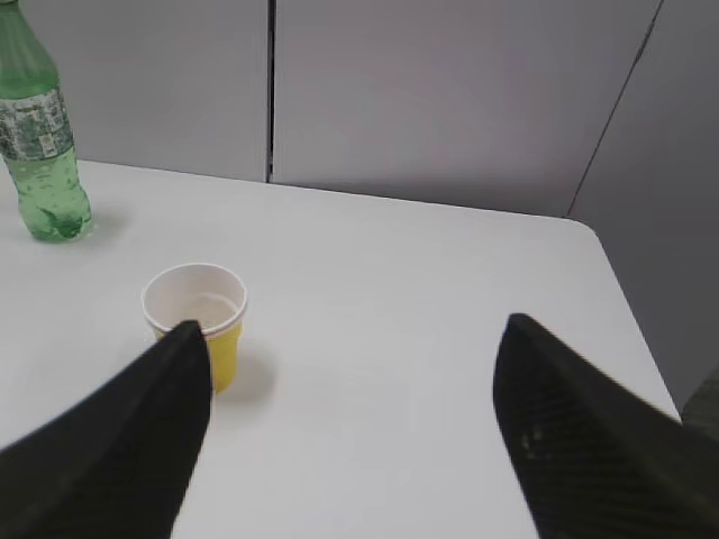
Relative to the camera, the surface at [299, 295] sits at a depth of 51.5 cm.
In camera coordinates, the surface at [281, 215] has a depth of 60.9 cm.
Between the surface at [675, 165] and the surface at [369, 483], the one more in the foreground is the surface at [369, 483].
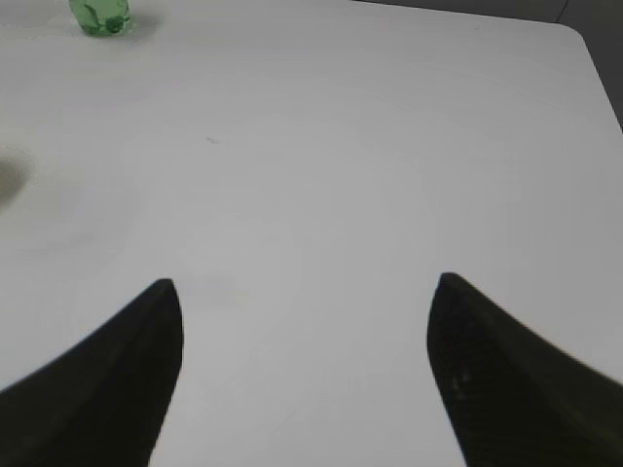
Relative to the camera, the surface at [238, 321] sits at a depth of 34.0 cm.
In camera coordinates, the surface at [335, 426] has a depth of 30.0 cm.
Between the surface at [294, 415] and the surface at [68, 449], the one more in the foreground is the surface at [68, 449].
